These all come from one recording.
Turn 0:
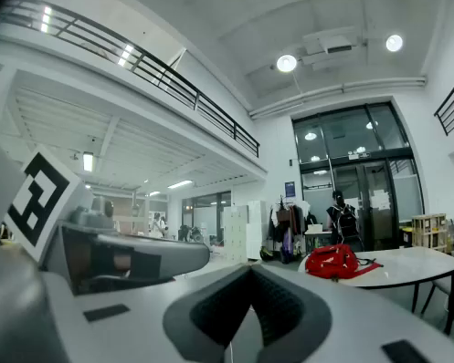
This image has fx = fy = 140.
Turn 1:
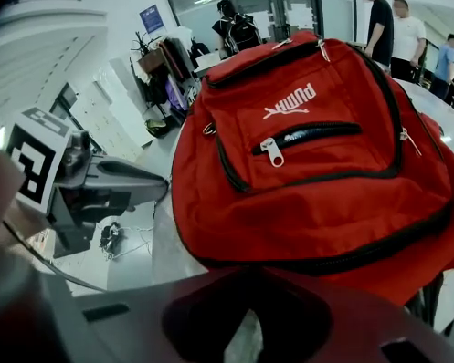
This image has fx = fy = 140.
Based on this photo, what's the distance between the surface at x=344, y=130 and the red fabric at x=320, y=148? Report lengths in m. ~0.04 m
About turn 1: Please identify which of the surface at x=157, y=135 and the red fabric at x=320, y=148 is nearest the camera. the red fabric at x=320, y=148
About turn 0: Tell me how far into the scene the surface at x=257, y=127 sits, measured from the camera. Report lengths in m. ~4.71 m
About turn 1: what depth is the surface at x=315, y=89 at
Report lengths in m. ~0.14 m
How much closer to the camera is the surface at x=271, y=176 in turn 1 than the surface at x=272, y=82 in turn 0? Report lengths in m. 3.71 m
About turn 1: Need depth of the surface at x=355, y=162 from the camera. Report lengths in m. ~0.10 m
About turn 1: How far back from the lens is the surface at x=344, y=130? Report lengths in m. ~0.12 m
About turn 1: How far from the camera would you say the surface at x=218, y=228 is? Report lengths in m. ~0.11 m
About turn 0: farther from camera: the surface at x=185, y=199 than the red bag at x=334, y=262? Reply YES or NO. YES
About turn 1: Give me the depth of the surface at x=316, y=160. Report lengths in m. ~0.12 m
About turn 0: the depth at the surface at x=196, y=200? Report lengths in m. ~5.67 m
